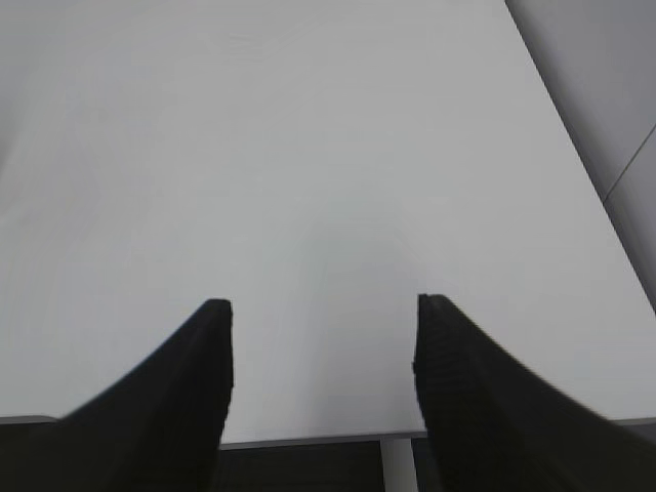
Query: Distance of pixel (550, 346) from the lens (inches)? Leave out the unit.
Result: 14.5
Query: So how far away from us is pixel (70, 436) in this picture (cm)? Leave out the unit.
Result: 6.7
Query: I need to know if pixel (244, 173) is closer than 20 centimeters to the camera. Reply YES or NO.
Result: NO
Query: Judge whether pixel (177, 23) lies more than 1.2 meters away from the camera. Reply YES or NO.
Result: NO
